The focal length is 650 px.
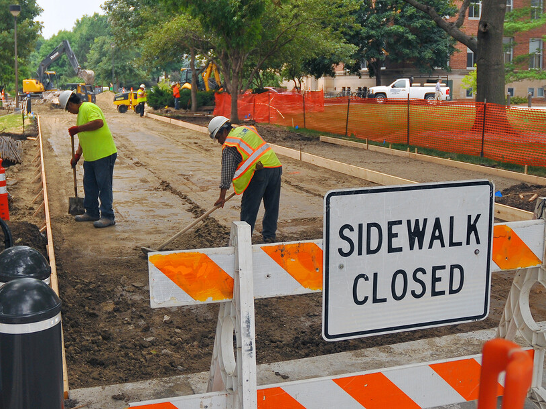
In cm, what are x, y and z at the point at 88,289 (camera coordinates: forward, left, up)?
(649, 183, -85)

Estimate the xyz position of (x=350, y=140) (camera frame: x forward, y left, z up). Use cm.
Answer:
(2034, -239, 200)

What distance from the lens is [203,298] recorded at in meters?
2.91

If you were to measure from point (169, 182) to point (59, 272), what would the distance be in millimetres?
6426

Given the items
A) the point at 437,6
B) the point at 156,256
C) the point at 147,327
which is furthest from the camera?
the point at 437,6

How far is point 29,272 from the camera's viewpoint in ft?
13.0

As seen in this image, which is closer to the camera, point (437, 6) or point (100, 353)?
point (100, 353)

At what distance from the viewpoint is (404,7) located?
46575 millimetres

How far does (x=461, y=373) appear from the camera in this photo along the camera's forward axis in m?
3.29

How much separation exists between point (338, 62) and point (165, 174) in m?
32.9

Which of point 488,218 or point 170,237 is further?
point 170,237

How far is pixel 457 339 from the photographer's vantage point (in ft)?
16.7

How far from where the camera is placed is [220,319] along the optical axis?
3134 millimetres

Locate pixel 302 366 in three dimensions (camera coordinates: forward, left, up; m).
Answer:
(4.61, -0.21, -1.14)

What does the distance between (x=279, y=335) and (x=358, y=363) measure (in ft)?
2.92

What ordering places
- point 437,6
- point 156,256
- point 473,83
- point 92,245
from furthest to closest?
1. point 437,6
2. point 473,83
3. point 92,245
4. point 156,256

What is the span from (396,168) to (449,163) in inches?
51.3

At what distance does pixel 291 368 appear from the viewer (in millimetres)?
4567

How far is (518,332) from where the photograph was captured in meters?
3.71

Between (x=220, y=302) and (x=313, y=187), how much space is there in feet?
31.7

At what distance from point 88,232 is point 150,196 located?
119 inches

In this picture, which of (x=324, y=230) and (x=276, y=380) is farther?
(x=276, y=380)

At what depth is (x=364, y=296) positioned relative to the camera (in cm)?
303
